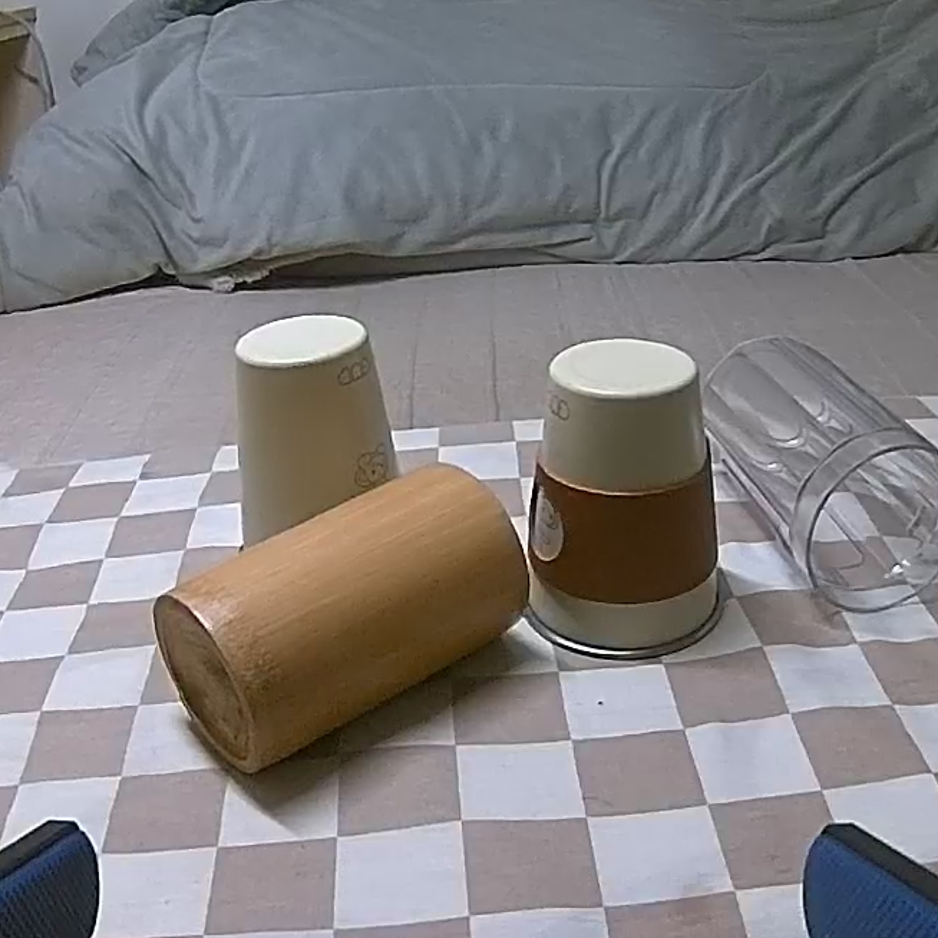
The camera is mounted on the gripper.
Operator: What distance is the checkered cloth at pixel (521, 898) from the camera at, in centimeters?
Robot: about 30.7 cm
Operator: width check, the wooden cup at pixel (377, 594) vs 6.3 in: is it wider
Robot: nope
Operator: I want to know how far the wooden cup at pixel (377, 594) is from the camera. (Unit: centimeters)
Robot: about 35.8 cm
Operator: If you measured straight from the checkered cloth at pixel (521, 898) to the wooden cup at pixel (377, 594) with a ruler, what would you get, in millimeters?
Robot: about 112 mm
